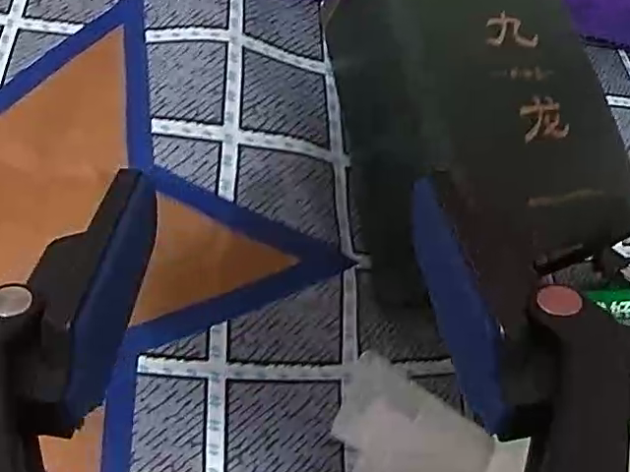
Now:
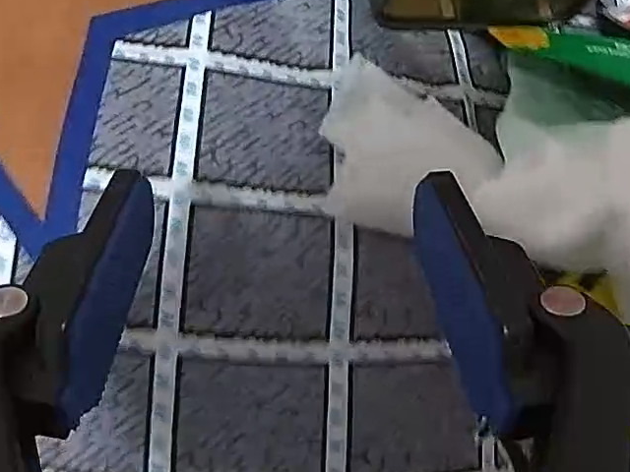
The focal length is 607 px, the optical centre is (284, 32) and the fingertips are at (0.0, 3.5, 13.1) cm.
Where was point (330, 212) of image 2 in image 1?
out of view
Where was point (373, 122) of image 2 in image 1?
[379, 422]
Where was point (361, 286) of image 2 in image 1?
out of view
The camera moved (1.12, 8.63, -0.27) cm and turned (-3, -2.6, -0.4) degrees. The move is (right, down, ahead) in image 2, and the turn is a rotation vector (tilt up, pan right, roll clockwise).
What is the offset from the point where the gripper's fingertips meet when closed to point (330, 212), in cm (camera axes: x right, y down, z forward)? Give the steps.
In image 1: out of view, so can't triangulate
Estimated depth ≈ 15.5 cm
Right of the camera ≈ 1.2 cm
Down from the camera ≈ 4.8 cm
From the fingertips = (right, down, depth) - fingertips = (1.2, 4.8, 15.5) - (0.0, 3.5, 13.1) = (1.2, 1.3, 2.4) cm
Is that point where the fingertips would close? no
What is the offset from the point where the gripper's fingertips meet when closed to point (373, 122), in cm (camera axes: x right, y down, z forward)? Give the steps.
In image 1: (379, 422)
Lens distortion: too large to triangulate
Estimated depth ≈ 16.2 cm
Right of the camera = (x - centre x) × depth / focal length = (373 - 284) × 16.2 / 607 = 2.4 cm
Down from the camera = (y - centre y) × depth / focal length = (122 - 32) × 16.2 / 607 = 2.4 cm
From the fingertips = (right, down, depth) - fingertips = (2.4, 2.4, 16.2) - (0.0, 3.5, 13.1) = (2.4, -1.1, 3.1) cm
Is that point where the fingertips would close? no
